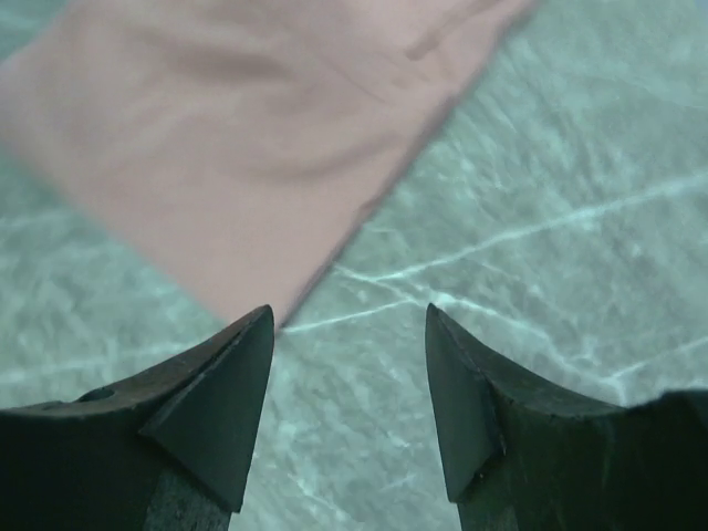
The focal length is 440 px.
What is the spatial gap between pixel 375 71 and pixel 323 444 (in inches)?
10.35

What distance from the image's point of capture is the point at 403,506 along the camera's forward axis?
30.5cm

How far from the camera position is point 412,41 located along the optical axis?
11.92 inches

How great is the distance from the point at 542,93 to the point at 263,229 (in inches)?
8.58

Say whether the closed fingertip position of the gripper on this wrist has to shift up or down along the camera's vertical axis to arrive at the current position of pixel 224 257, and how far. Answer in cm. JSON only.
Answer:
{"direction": "up", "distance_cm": 2.3}

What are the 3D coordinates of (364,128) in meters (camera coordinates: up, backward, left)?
(0.093, -0.302, -0.001)

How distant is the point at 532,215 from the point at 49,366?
0.354m

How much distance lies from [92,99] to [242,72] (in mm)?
106

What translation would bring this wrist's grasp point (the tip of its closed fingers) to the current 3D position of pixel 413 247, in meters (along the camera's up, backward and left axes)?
(0.030, -0.155, -0.041)

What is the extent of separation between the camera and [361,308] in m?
0.303

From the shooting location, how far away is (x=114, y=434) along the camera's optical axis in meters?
0.056

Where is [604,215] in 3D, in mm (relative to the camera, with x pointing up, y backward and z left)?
(34, -306, -171)

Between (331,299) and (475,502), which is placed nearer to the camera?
(475,502)

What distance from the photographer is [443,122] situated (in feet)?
0.997

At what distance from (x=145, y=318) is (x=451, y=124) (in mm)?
253

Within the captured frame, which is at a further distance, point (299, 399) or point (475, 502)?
point (299, 399)

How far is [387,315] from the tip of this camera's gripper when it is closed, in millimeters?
157

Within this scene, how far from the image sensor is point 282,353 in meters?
0.302

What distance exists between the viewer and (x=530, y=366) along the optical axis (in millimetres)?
306

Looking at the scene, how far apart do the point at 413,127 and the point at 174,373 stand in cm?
25.6

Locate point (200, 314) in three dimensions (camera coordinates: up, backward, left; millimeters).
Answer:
(-36, -301, 112)

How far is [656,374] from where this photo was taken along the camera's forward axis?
308 millimetres

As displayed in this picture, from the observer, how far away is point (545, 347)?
1.004ft

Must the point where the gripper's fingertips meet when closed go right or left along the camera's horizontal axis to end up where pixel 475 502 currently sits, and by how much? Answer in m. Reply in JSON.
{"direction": "right", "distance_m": 0.027}

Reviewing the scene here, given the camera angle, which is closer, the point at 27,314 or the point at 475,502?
the point at 475,502
